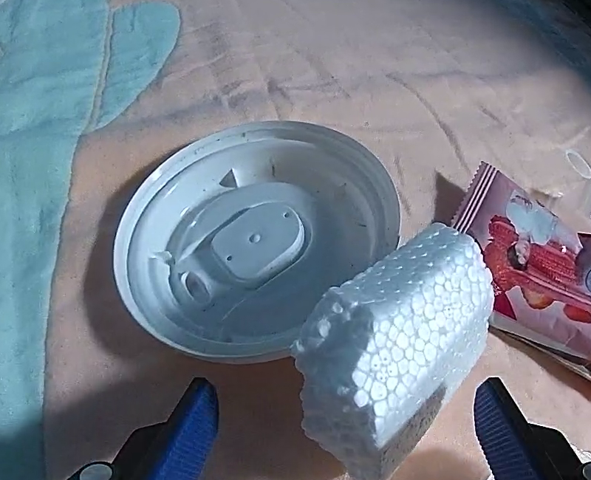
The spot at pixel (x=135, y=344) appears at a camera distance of 6 inches.
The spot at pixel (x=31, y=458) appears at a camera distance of 4 inches.
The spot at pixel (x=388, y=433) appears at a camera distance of 4 inches.
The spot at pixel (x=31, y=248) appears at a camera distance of 6 inches.
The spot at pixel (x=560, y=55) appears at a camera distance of 15 inches.
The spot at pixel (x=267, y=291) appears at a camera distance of 6 inches.
